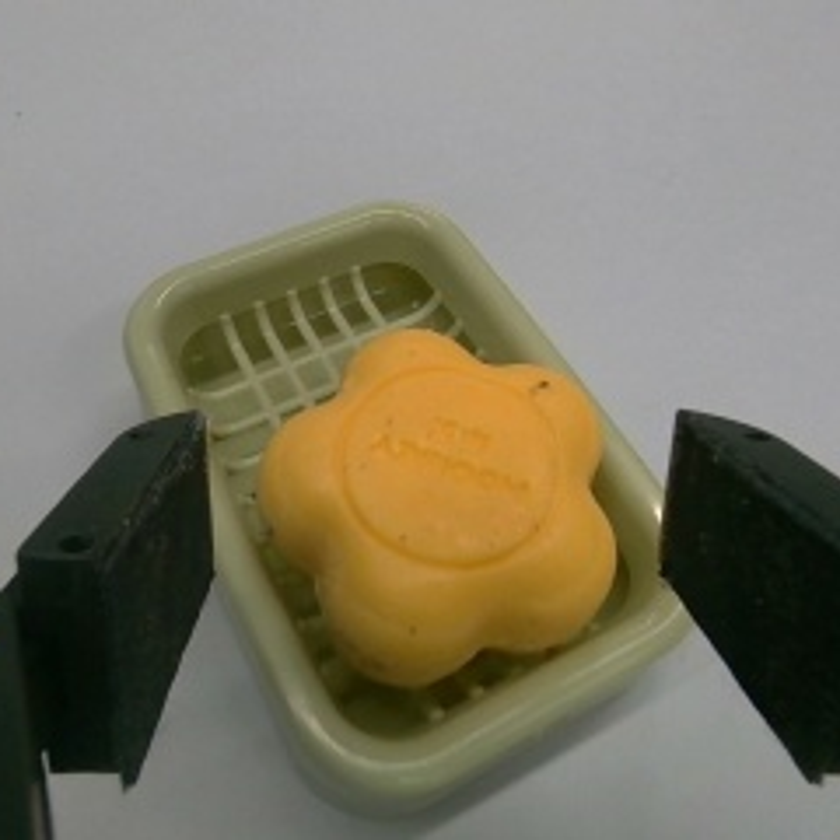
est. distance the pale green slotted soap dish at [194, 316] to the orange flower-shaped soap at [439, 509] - 82 mm.
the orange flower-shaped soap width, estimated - 62 mm.
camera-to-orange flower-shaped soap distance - 125 mm.
